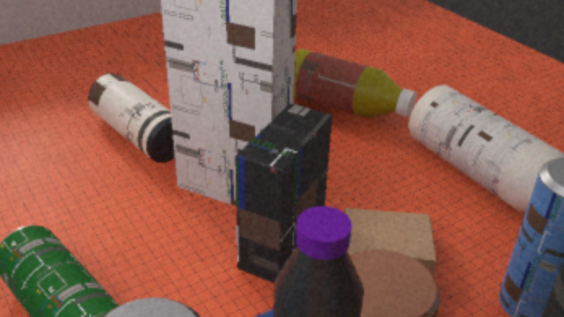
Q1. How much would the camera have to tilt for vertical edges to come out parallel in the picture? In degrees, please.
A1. 35

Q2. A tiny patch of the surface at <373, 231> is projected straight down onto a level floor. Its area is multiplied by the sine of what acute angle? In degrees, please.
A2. 90

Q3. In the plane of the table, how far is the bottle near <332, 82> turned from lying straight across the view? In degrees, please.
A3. 30

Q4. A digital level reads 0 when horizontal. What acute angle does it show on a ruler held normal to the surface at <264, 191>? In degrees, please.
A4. 0

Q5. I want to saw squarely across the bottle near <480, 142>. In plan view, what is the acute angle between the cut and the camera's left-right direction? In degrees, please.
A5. 33

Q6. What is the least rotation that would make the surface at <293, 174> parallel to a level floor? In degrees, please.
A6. 90

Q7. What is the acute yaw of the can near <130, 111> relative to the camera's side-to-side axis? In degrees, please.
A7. 49

